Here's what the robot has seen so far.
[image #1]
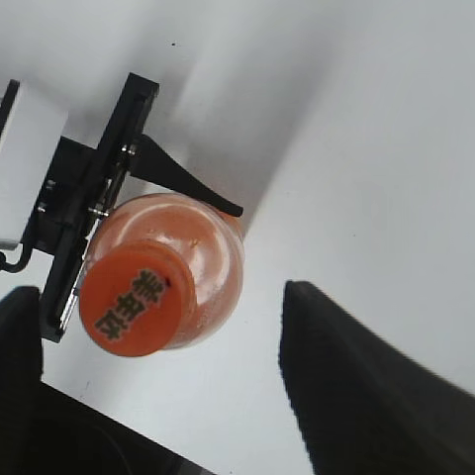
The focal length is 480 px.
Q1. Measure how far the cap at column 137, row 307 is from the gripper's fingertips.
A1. ~0.8 cm.

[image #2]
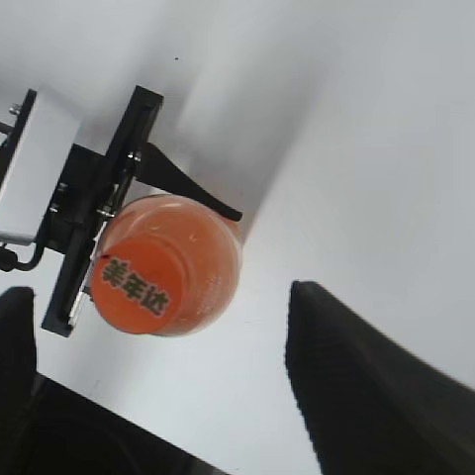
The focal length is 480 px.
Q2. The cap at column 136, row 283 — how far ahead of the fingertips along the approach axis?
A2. ~2.3 cm.

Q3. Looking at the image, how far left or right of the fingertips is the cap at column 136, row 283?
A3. Left: 0.7 cm.

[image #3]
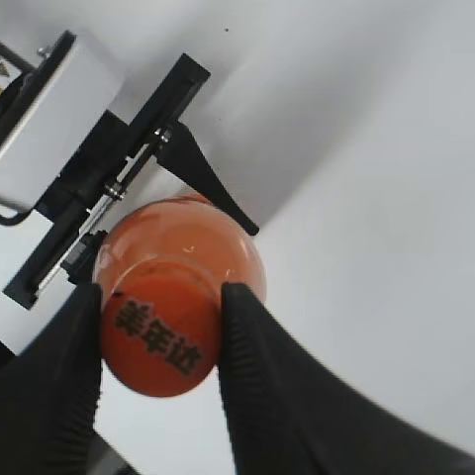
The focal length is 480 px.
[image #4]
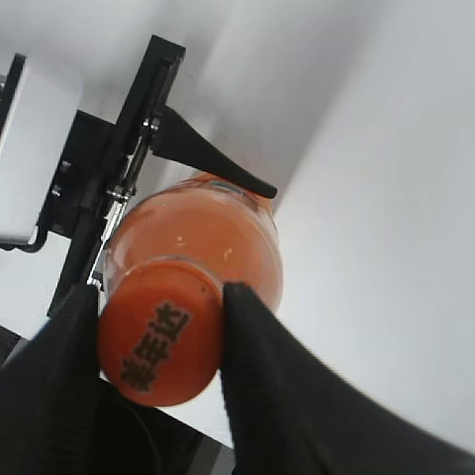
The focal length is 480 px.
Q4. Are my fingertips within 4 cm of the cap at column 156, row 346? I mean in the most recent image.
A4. Yes.

